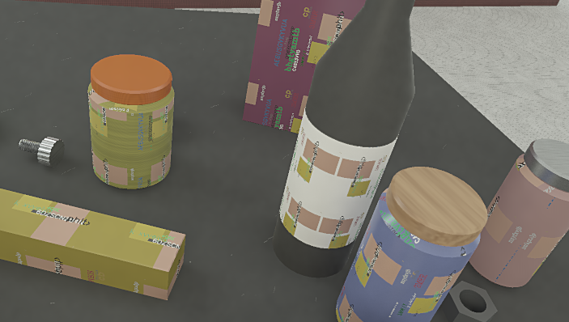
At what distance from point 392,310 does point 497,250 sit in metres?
0.16

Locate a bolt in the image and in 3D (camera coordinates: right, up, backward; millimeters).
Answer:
(45, 150), at (-232, 11, -473)

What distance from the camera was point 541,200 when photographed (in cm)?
40.8

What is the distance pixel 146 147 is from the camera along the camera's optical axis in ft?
1.49

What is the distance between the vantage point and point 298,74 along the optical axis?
0.57 metres

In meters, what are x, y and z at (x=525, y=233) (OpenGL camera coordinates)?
(0.216, -0.065, -0.429)

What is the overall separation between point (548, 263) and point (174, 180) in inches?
16.09

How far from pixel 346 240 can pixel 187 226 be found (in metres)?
0.15

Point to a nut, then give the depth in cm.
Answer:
[471, 300], 44.3 cm

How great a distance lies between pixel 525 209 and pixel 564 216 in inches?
1.20

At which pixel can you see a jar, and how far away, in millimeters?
(131, 120), 430 millimeters

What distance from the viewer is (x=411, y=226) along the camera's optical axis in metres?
0.31

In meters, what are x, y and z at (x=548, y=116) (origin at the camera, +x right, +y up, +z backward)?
(1.406, 0.235, -2.563)

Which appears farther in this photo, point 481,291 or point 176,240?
point 481,291

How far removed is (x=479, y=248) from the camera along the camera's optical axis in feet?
1.55

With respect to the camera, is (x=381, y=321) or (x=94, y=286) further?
(x=94, y=286)

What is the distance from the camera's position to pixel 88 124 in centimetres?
55.6

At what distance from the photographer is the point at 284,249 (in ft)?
1.44

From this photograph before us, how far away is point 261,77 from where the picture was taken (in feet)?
1.91

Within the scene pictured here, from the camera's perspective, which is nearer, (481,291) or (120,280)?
(120,280)

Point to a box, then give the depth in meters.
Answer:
(64, 239), 0.377 meters
